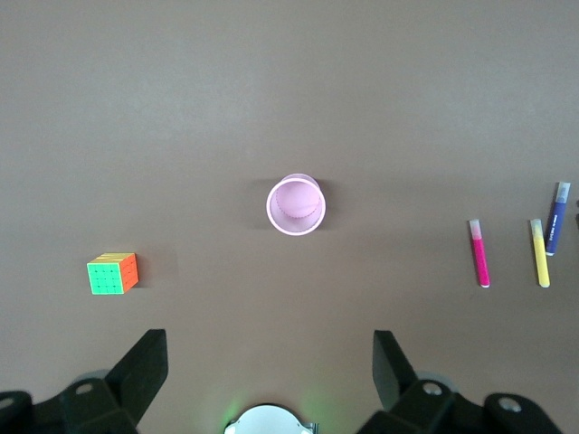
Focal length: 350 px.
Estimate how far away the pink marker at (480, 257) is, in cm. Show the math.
Real size ≈ 12.9 cm
Edge pixels: (474, 220), (485, 287)
Apparent size = √((485 - 474)² + (287 - 220)²) = 68 px
Distance = focal length · real size / apparent size = 350 · 12.9 / 68 = 66.4 cm
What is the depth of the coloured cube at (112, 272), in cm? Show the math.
Real size ≈ 7.6 cm
Edge pixels: (112, 253), (112, 294)
Apparent size = 294 - 253 = 41 px
Distance = focal length · real size / apparent size = 350 · 7.6 / 41 = 64.9 cm
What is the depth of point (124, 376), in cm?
11.5
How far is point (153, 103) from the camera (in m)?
0.604
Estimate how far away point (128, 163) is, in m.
0.630
